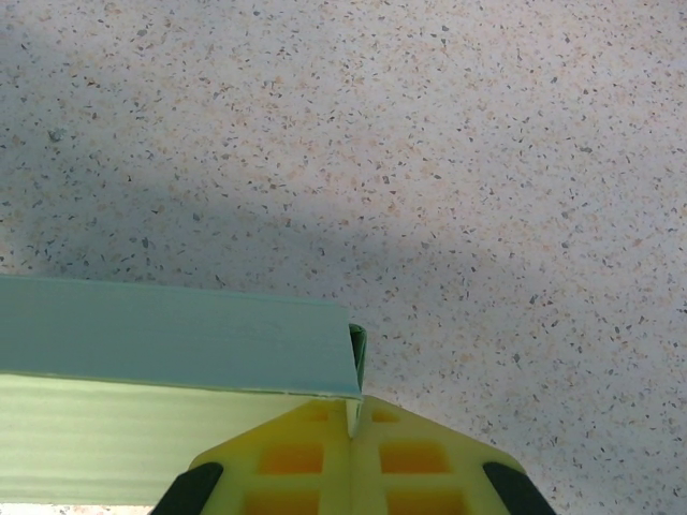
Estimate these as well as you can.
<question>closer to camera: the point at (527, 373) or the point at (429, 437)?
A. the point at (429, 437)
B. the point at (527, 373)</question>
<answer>A.</answer>
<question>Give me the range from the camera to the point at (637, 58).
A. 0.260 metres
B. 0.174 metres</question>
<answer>A.</answer>
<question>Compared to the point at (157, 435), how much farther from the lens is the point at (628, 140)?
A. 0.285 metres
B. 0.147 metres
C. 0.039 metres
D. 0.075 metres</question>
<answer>B.</answer>
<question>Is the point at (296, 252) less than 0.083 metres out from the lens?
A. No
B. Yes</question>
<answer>A.</answer>
